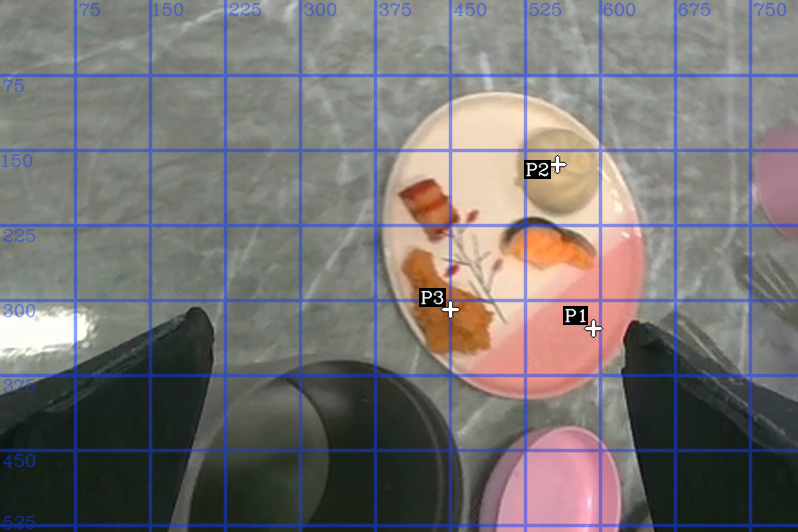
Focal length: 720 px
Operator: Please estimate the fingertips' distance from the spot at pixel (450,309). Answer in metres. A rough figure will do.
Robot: 0.27 metres.
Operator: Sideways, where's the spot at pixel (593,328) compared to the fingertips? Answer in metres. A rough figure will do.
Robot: 0.11 metres to the right.
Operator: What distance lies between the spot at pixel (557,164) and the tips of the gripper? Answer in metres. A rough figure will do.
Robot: 0.35 metres.
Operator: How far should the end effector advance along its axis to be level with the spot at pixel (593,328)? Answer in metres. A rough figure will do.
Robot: 0.20 metres.
